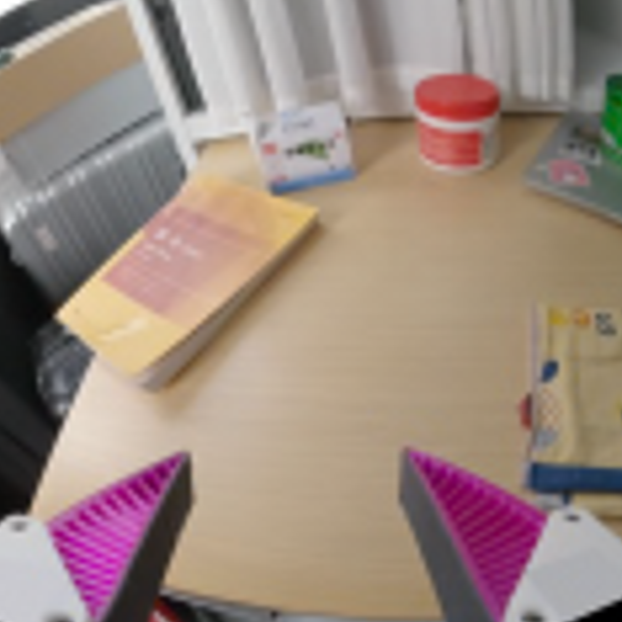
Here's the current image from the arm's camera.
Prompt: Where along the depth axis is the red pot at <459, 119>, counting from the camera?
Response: 437 mm

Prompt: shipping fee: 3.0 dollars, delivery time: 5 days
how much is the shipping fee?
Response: 3.0 dollars

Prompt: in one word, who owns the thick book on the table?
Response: unknown

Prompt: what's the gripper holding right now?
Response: nothing, it's empty

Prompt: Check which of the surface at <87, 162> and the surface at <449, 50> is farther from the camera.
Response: The surface at <87, 162>

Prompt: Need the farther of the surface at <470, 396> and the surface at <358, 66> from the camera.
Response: The surface at <358, 66>

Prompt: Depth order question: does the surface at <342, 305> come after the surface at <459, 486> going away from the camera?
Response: Yes

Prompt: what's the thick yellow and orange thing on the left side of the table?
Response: it's a thick paperback book.

